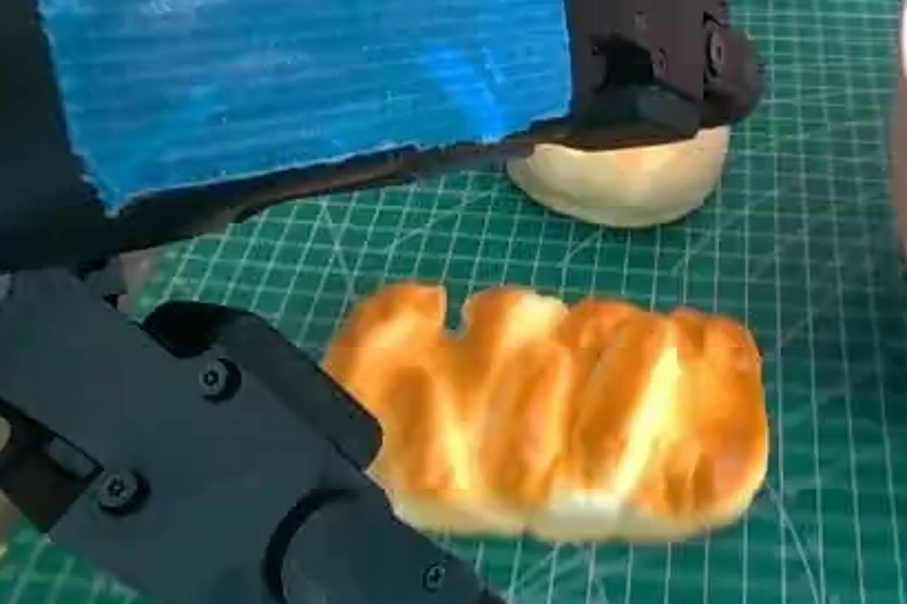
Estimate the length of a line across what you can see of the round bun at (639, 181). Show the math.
Real size ≈ 6.4 cm
Edges: (525, 193), (723, 173)
Apparent size = √((723 - 525)² + (193 - 173)²) = 199 px
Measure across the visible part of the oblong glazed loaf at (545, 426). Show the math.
Real size ≈ 5.9 cm
Edges: (537, 537), (555, 296)
Apparent size = √((555 - 537)² + (537 - 296)²) = 242 px
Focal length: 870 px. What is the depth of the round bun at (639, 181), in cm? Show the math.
Depth = focal length × real size / apparent size = 870 × 6.4 / 199 = 28.0 cm
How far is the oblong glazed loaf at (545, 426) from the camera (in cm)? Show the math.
Depth = focal length × real size / apparent size = 870 × 5.9 / 242 = 21.2 cm
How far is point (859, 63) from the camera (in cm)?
33.6
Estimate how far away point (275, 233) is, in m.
0.29
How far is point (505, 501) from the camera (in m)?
0.20
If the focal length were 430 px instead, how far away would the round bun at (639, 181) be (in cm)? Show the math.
Depth = focal length × real size / apparent size = 430 × 6.4 / 199 = 13.8 cm
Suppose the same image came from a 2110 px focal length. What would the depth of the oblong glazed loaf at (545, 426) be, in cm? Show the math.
Depth = focal length × real size / apparent size = 2110 × 5.9 / 242 = 51.4 cm
